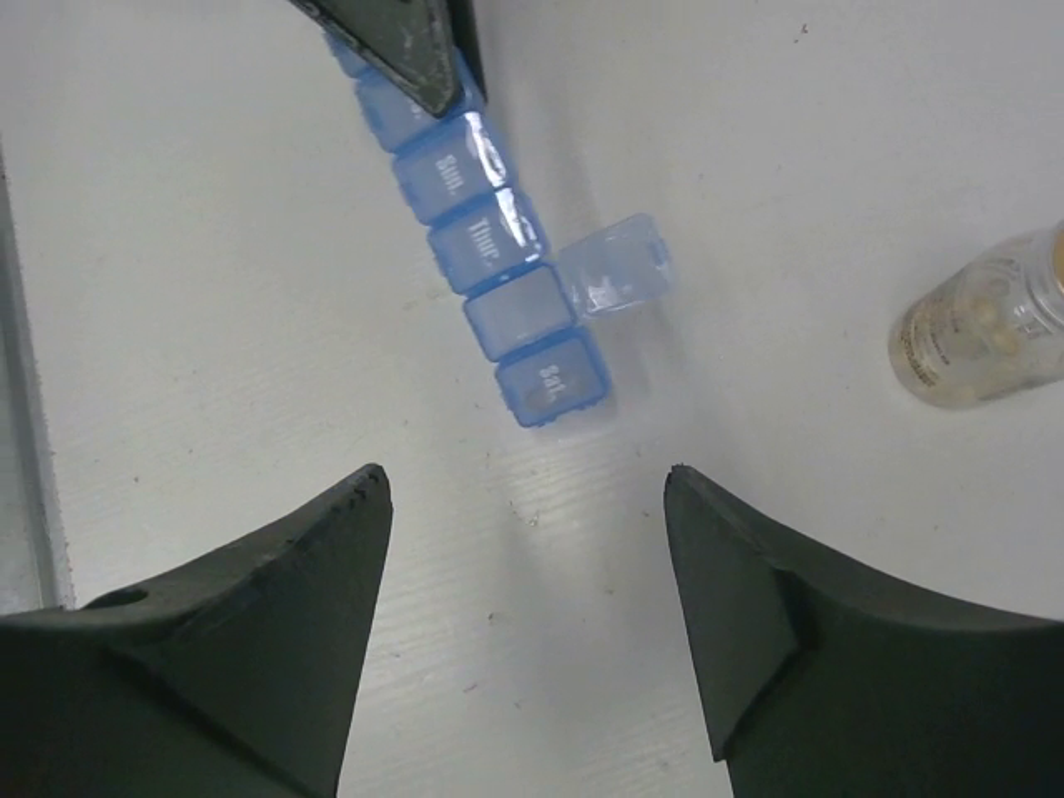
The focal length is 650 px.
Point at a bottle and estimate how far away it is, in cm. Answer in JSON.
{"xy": [981, 339], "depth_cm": 21.5}
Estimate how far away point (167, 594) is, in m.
0.08
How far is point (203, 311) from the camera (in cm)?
31.3
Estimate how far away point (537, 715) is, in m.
0.26
